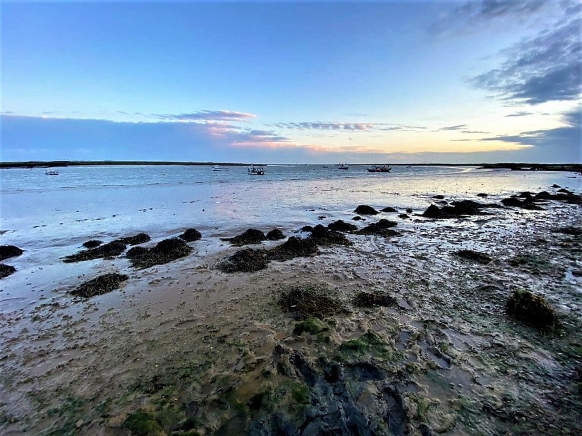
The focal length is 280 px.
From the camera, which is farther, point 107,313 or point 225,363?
point 107,313

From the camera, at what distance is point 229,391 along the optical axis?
4.11 meters

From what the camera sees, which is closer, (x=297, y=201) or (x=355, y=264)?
(x=355, y=264)

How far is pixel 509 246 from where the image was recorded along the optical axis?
39.2ft

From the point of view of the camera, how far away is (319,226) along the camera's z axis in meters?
14.9

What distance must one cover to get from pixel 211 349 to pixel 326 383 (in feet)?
8.17

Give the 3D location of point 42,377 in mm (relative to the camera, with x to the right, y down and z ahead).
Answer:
(-4293, 2767, 4835)

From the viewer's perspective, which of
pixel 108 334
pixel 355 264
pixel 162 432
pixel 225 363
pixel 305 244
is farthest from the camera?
pixel 305 244

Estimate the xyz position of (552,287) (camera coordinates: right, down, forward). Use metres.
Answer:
(7.31, 1.96, 7.84)

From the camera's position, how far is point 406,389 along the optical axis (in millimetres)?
4179

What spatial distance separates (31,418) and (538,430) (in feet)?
22.7

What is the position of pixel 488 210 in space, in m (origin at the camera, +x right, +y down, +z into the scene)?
(15.39, -0.54, 21.79)

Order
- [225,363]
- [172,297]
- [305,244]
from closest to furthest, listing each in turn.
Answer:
[225,363] → [172,297] → [305,244]

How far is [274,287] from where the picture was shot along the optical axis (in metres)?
8.44

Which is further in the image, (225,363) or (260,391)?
(225,363)

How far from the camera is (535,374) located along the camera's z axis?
4.54m

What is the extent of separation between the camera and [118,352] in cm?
550

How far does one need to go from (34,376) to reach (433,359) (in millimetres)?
6983

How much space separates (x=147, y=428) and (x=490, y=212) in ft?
81.1

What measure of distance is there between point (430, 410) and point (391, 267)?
6.37 meters

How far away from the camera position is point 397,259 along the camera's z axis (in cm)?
1075

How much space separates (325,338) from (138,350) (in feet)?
12.0

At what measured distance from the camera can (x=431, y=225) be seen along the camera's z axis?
1674cm
